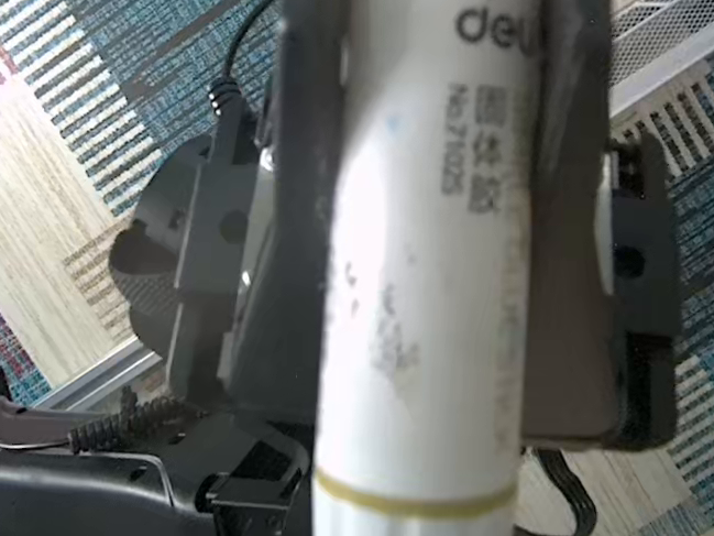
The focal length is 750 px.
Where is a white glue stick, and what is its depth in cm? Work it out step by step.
Position in the image: (434, 188)
Edge pixels: (336, 198), (529, 211)
Size in the image = sqrt((529 - 336)^2 + (211 - 198)^2) = 193 px
Actual size: about 2.2 cm
Distance from the camera = focal length * actual size / size in the image = 750 * 2.2 / 193 = 8.5 cm
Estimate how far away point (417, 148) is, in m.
0.081
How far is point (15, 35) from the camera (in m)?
0.679
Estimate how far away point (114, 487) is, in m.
0.262
